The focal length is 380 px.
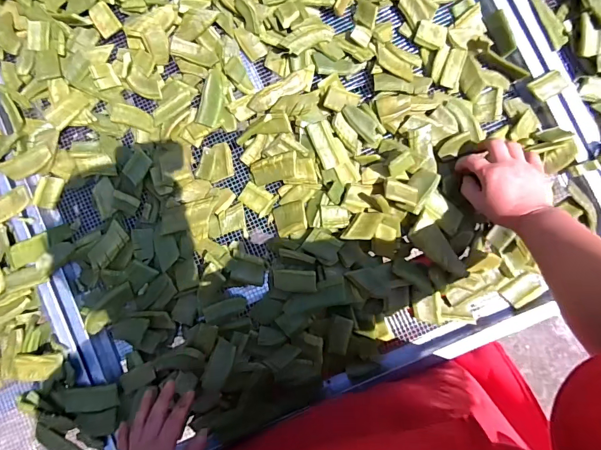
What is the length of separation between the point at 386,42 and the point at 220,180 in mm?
313

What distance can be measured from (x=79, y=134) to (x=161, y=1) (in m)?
0.233

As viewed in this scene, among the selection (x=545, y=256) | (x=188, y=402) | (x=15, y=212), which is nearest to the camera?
(x=545, y=256)

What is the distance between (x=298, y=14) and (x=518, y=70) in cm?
31.4

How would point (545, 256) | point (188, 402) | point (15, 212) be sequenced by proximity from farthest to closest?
point (15, 212), point (188, 402), point (545, 256)

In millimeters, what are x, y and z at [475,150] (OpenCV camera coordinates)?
(234, -102, 515)

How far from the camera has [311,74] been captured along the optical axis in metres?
0.545

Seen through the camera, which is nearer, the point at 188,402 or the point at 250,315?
the point at 188,402

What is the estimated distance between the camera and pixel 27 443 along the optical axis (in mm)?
538

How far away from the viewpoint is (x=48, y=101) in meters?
0.510

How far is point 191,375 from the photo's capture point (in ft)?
1.734

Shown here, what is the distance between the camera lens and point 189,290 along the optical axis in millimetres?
540

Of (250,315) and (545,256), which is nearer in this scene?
(545,256)

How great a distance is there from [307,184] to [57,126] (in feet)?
1.194

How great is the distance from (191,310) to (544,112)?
0.571 metres

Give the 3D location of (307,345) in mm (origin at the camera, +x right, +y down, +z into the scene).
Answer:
(7, 164, 542)

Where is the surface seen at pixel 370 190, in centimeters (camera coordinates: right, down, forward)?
(9.7, -5.2, 54.0)

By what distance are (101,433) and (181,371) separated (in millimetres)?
127

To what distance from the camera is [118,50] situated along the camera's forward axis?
1.709 feet

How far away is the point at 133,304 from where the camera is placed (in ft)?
1.786

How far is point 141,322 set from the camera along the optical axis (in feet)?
1.720

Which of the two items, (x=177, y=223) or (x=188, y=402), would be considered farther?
(x=177, y=223)

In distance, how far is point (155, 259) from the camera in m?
0.544
